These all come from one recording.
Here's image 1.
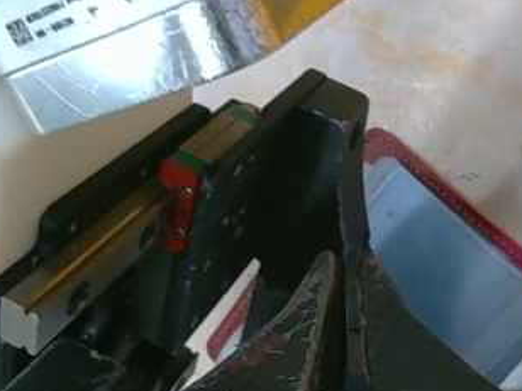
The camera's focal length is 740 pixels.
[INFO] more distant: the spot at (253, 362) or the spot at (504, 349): the spot at (504, 349)
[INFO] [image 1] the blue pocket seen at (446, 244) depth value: 21.9 centimeters
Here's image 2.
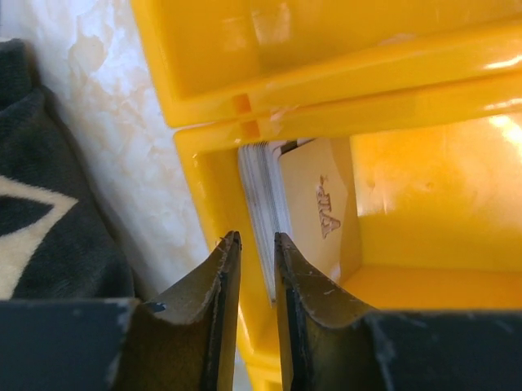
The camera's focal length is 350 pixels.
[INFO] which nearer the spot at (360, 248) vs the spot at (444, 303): the spot at (444, 303)
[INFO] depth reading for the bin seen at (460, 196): 17.5 centimeters
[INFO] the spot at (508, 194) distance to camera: 16.6 centimeters
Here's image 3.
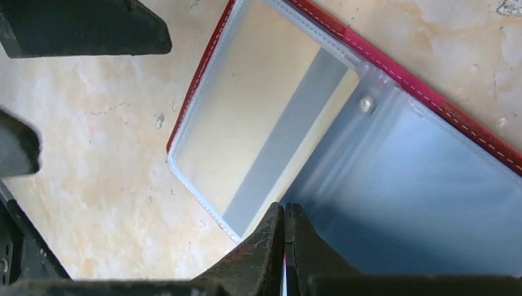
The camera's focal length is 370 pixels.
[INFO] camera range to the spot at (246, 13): 15.3 centimeters
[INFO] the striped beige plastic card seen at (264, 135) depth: 14.9 centimeters
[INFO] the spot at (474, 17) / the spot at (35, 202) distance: 35.9 centimeters
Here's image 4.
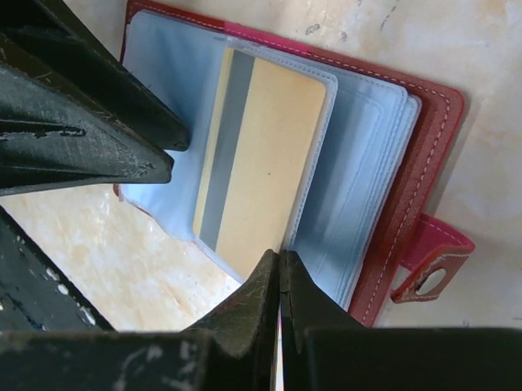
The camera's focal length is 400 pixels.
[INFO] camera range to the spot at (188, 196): 19.3 centimeters
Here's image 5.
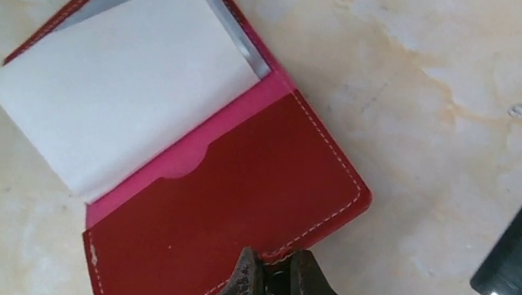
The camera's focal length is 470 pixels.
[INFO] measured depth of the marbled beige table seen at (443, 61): 18.2 centimeters
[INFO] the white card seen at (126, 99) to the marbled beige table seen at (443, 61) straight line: 12.5 centimeters
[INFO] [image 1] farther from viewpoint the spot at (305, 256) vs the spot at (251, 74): the spot at (251, 74)
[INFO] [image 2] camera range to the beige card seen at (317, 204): 17.1 centimeters
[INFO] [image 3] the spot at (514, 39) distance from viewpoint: 9.9 centimeters
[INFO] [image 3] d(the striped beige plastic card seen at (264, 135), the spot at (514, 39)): 9.0 centimeters
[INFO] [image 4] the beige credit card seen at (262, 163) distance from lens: 15.4 centimeters
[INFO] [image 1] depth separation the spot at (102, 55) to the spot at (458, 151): 13.6 centimeters
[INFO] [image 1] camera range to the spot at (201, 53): 9.1 centimeters
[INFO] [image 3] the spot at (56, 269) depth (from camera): 32.0 centimeters
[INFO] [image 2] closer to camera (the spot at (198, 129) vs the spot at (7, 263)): the spot at (198, 129)
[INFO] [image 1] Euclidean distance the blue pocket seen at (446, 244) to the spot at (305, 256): 5.4 centimeters
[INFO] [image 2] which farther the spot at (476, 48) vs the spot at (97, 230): the spot at (97, 230)
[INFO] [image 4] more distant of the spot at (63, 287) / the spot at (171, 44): the spot at (63, 287)
